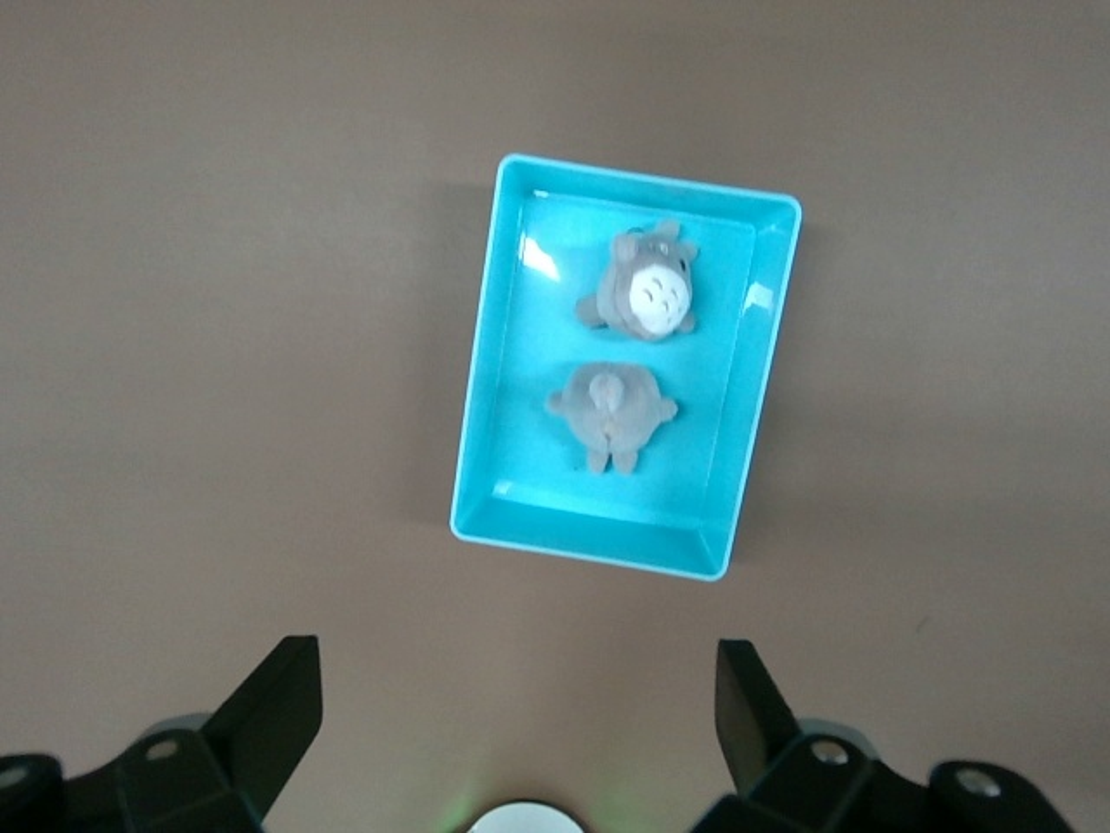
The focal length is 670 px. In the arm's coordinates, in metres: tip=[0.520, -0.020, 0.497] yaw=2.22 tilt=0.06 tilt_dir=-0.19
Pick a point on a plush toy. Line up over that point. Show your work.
Plush toy: pixel (614, 406)
Going straight down, the gripper lands at: (573, 427)
Gap right in the image ≈ 0.036 m
Gap up in the image ≈ 0.021 m
Image right, in the arm's axes = (cos(yaw), sin(yaw)) = (cos(2.22), sin(2.22)) = (-0.605, 0.797)
Image up, in the arm's axes = (-sin(yaw), cos(yaw)) = (-0.797, -0.605)
Move = gap right × image right + gap up × image up = 0.036 × (-0.605, 0.797) + 0.021 × (-0.797, -0.605) = (-0.039, 0.016) m
New position = tip + move = (0.520, -0.020) + (-0.039, 0.016) = (0.481, -0.004) m
Distance to move = √((-0.039)² + 0.016²) = 0.042 m
Lined up before the move (within 0.02 m)? 0.042 ≥ 0.02, so no
